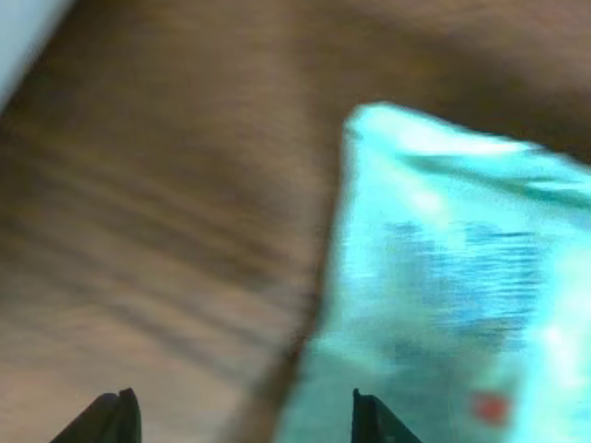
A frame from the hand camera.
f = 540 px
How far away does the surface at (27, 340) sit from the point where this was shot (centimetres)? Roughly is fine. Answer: 11 cm
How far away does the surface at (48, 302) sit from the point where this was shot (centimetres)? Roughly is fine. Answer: 11 cm
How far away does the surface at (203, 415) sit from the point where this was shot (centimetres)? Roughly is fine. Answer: 12 cm
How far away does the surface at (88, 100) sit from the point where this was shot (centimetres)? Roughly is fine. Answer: 11 cm
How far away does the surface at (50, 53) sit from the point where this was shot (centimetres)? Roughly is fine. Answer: 10 cm
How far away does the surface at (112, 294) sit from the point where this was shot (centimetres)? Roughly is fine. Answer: 11 cm
